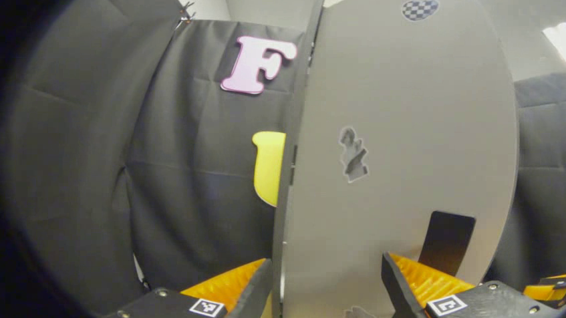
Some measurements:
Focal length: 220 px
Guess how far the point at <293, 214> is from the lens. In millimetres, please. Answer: Roughly 297 millimetres.
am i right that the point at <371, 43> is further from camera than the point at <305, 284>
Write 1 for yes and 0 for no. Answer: 0
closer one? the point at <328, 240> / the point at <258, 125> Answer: The point at <328, 240>.
